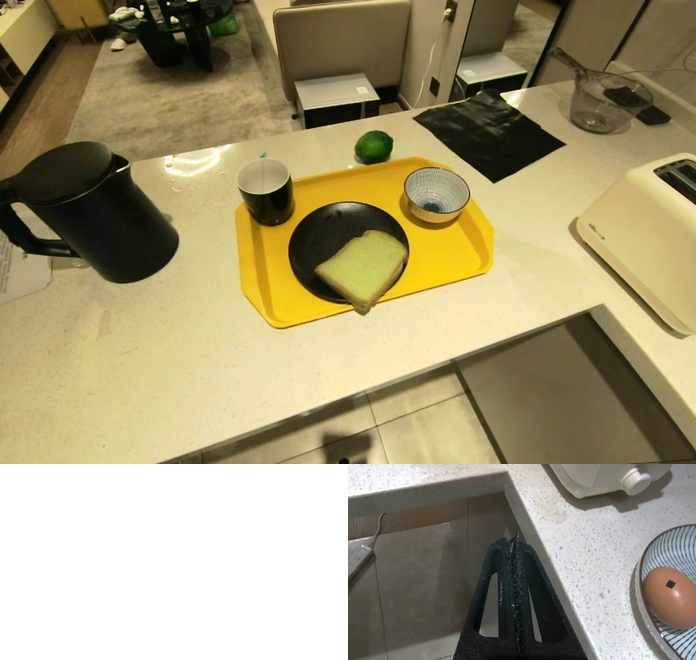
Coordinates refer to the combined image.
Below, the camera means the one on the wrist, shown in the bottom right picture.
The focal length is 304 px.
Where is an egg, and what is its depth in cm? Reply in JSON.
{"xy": [671, 596], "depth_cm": 25.5}
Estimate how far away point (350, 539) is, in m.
1.318
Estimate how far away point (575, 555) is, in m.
0.324
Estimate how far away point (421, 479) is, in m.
0.371
